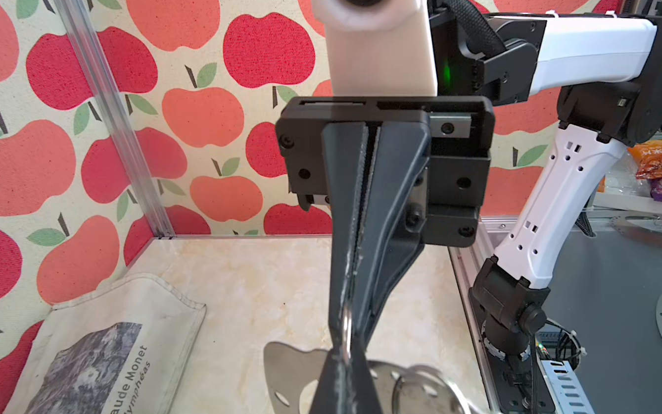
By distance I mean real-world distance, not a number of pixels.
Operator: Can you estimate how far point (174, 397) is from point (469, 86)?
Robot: ~57.0 cm.
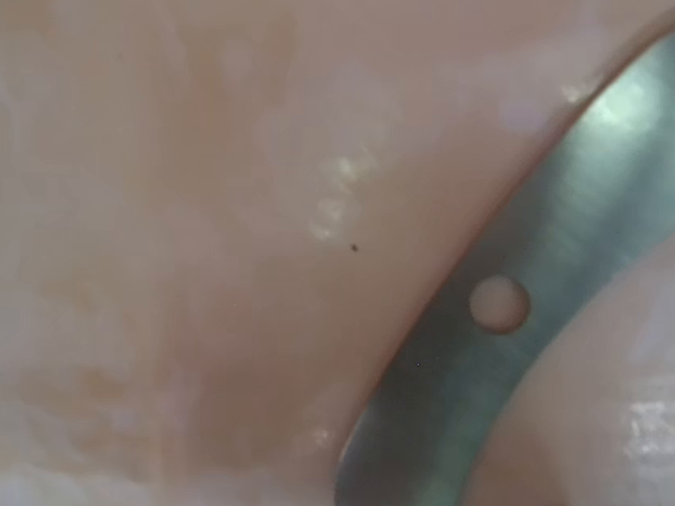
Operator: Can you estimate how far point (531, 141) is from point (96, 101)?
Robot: ~7.1 cm.
